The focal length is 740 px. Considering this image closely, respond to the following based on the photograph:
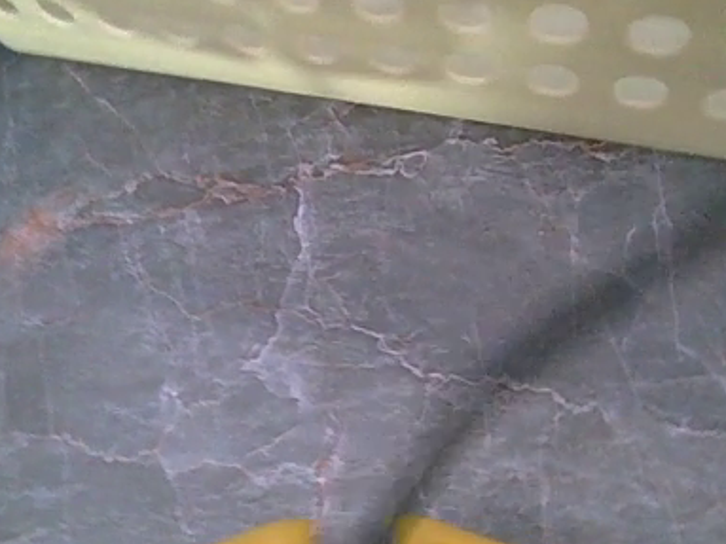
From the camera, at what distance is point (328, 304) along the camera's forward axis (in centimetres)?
14.4

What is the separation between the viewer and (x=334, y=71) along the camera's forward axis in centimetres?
14.6

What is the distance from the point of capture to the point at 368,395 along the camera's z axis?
136 mm

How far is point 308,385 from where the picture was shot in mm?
139

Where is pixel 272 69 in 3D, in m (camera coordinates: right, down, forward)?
(-0.019, -0.042, 0.152)

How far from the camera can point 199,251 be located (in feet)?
0.501

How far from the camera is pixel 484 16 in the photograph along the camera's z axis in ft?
0.382

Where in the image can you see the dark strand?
(537, 344)

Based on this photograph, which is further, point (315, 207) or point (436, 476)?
point (315, 207)

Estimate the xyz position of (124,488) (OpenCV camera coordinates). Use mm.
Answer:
(-45, 40, 137)

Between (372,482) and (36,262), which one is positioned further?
(36,262)

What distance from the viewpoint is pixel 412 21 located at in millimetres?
123

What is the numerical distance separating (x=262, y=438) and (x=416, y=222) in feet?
0.167

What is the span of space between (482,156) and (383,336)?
1.66 inches

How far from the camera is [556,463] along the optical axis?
0.416ft

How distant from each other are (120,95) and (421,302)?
0.088 m

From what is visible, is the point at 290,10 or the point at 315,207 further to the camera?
the point at 315,207

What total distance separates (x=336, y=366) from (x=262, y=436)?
0.019 m
